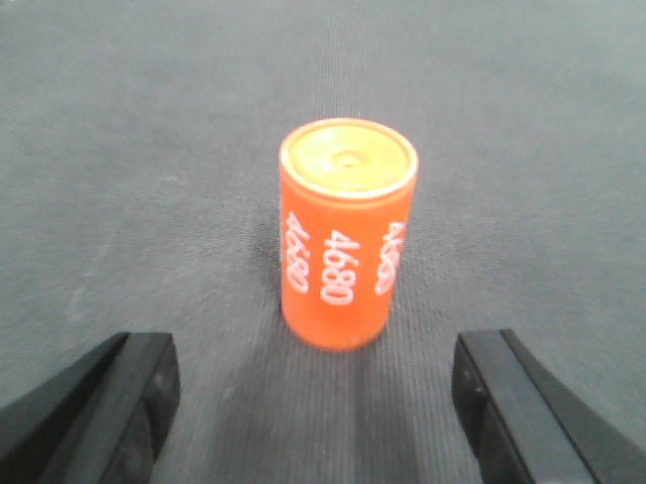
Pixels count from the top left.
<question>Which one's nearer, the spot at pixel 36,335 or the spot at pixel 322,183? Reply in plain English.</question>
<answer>The spot at pixel 36,335 and the spot at pixel 322,183 differ in depth, and the closer of them is the spot at pixel 322,183.</answer>
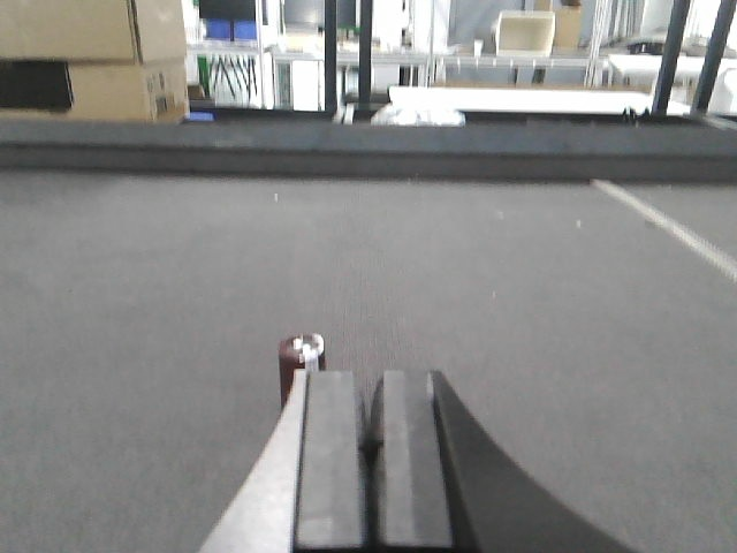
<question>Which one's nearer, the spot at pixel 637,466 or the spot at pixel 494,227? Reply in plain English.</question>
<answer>The spot at pixel 637,466 and the spot at pixel 494,227 differ in depth, and the closer of them is the spot at pixel 637,466.</answer>
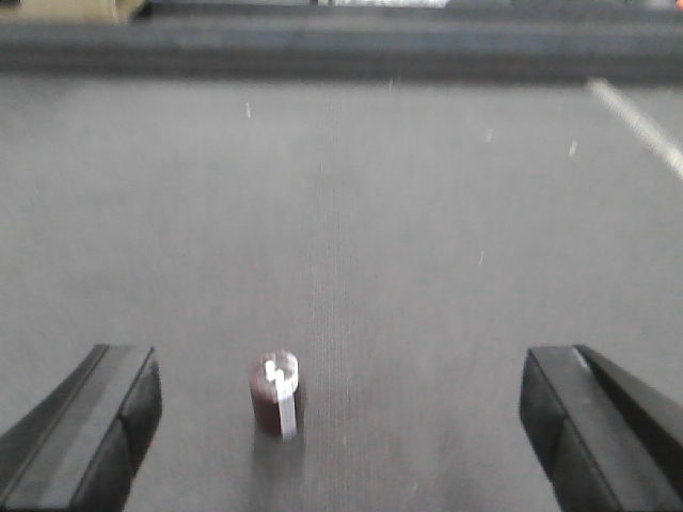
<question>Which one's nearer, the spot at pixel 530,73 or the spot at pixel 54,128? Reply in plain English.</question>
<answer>The spot at pixel 530,73 and the spot at pixel 54,128 differ in depth, and the closer of them is the spot at pixel 54,128.</answer>
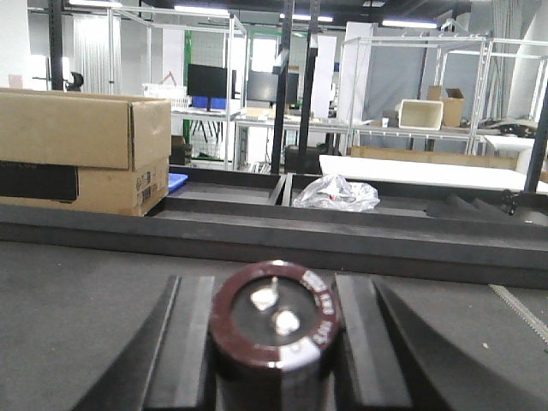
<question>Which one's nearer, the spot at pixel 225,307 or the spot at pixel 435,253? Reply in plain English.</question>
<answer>The spot at pixel 225,307 and the spot at pixel 435,253 differ in depth, and the closer of them is the spot at pixel 225,307.</answer>
